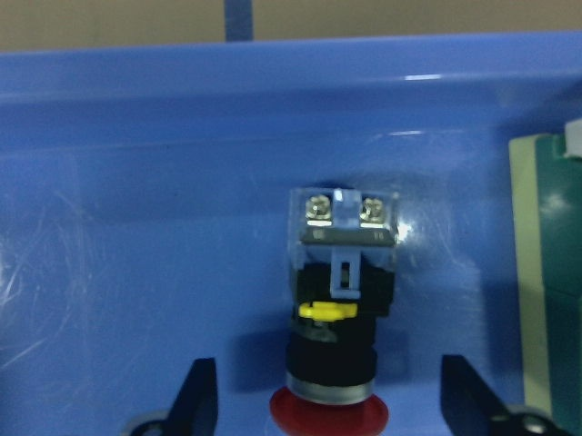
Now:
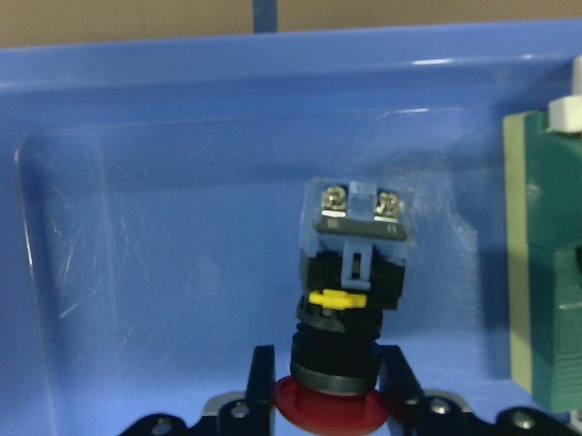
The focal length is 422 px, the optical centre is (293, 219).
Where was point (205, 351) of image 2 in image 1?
hidden
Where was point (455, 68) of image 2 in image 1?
[457, 84]
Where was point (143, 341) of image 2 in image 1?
[94, 402]
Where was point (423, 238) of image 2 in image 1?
[422, 277]
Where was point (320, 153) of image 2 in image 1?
[303, 181]
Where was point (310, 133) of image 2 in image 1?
[291, 157]
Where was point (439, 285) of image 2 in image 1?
[441, 331]
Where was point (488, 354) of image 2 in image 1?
hidden
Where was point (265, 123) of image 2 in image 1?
[239, 147]
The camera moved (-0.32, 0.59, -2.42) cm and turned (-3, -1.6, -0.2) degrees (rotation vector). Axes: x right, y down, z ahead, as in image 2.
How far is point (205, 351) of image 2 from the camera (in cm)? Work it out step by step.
Match in image 1: hidden, so can't triangulate
Estimated depth ≈ 18.6 cm
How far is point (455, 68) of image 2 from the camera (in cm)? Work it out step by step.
Match in image 1: (457, 84)
Lens distortion: small
Without the rotation = (457, 84) rotated by (3, 1.6, 0.2) degrees = (474, 58)
Parallax in x = 474 − 455 = 19 px
Pixels from centre = 474 − 293 = 181 px
Depth = (focal length × move right − pixels from centre × move ahead) ÷ parallax = (422 × (-0.32) − 181 × (-2.42)) ÷ 19 = (-135.04 − (-438.02)) ÷ 19 = 302.98 ÷ 19 = 15.9 cm
